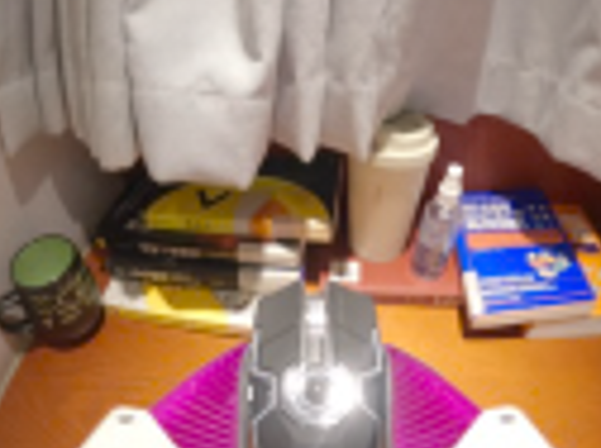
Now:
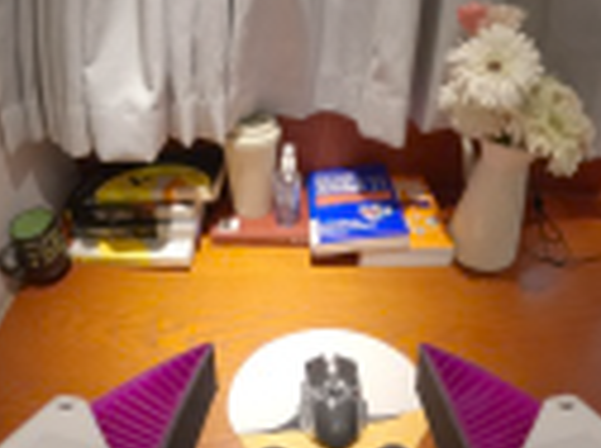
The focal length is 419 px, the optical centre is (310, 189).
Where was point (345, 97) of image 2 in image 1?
[519, 98]
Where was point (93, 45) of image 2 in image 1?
out of view
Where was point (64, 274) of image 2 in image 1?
[94, 332]
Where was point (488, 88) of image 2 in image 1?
out of view
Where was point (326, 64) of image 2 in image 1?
[495, 47]
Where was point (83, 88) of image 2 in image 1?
[125, 50]
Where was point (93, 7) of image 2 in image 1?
out of view
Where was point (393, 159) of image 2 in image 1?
[551, 183]
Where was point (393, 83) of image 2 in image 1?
out of view
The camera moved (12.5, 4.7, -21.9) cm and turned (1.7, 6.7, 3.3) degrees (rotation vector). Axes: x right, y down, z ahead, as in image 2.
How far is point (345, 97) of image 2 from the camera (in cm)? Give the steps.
In image 1: (519, 98)
Lens distortion: too large to triangulate
Depth ≈ 68.4 cm
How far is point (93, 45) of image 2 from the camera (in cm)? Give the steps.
In image 1: out of view, so can't triangulate
Depth ≈ 46.2 cm
